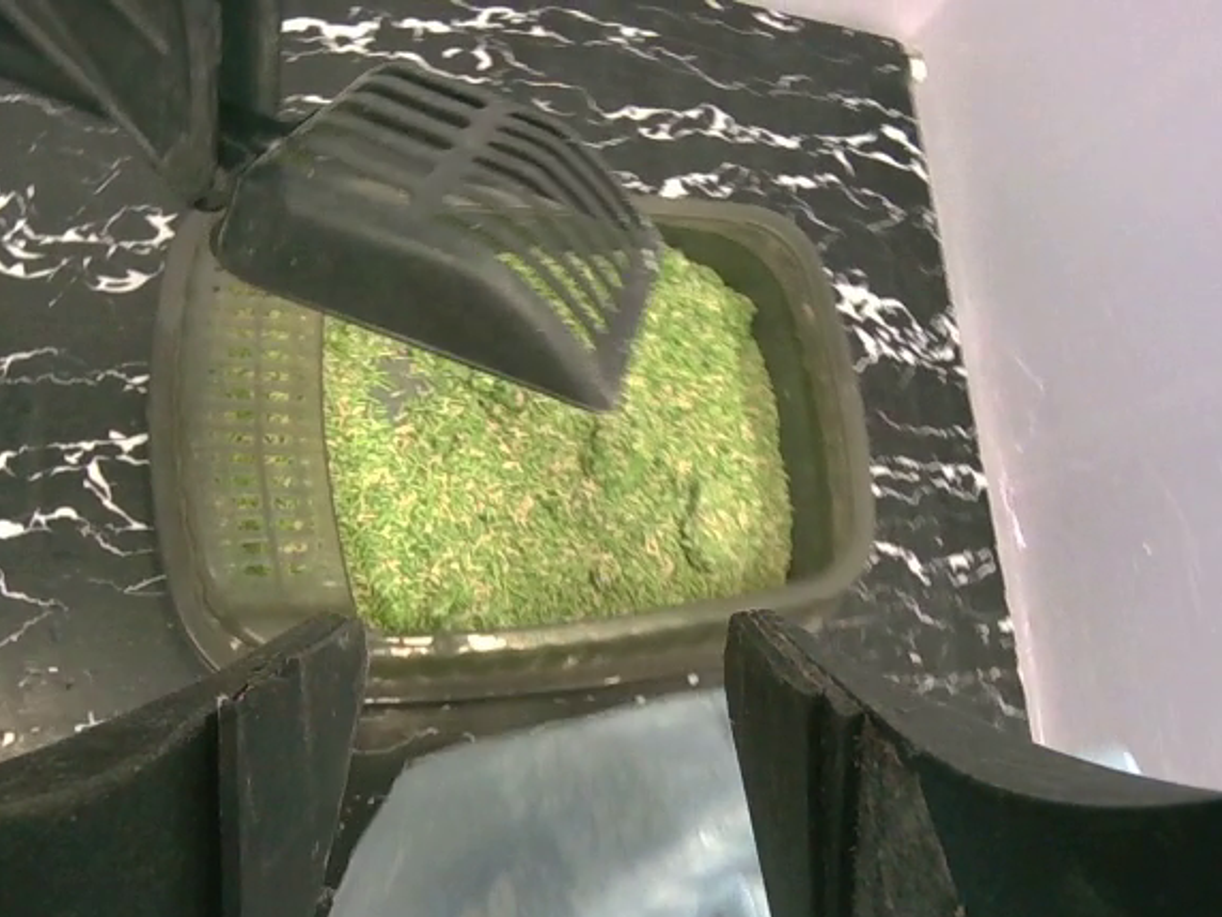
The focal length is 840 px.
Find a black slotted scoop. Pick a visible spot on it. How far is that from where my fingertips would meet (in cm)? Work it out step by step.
Where the fingertips would meet: at (517, 616), depth ≈ 14.9 cm
Black slotted scoop: at (426, 212), depth ≈ 19.6 cm
Ahead = object depth - fingertip depth = 19.6 - 14.9 = 4.7 cm
Right of the fingertips ≈ -2.4 cm
Down from the fingertips ≈ -8.9 cm
Distance = √(ahead² + right² + down²) = √(4.7² + (-2.4)² + (-8.9)²) = 10.3 cm
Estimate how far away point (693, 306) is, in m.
0.515
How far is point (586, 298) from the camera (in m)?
0.221
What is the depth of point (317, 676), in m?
0.116
